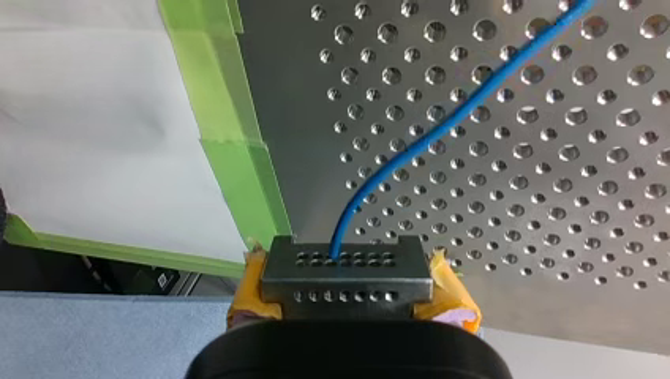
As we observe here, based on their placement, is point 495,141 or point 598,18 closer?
point 598,18

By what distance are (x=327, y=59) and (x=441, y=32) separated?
55mm

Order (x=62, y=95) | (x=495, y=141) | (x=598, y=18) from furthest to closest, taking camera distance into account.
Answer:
(x=62, y=95) → (x=495, y=141) → (x=598, y=18)

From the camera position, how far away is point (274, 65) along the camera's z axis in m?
0.239

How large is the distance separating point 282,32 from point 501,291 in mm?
209

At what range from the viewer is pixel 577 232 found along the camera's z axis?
0.844ft

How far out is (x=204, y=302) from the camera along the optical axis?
0.405 metres

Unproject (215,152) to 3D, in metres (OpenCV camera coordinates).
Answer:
(-0.075, -0.031, 0.295)

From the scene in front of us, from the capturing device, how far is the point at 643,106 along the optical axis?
199mm

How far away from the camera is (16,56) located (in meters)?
0.296

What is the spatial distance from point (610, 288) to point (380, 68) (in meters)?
0.188

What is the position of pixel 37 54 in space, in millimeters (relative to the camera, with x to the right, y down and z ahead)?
(-181, -90, 288)

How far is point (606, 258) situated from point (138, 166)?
0.301 m

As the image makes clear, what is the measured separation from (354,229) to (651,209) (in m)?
0.161

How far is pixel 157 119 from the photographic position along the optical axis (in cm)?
29.3

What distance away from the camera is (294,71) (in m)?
0.238

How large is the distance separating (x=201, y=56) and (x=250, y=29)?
1.38 inches

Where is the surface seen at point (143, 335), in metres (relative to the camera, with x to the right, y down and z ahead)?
(-0.176, 0.120, 0.433)

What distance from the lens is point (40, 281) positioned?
2.356 feet

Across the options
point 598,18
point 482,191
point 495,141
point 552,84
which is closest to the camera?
point 598,18

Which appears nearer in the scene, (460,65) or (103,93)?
(460,65)

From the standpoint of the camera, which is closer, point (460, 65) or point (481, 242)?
point (460, 65)

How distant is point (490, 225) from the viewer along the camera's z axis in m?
0.272
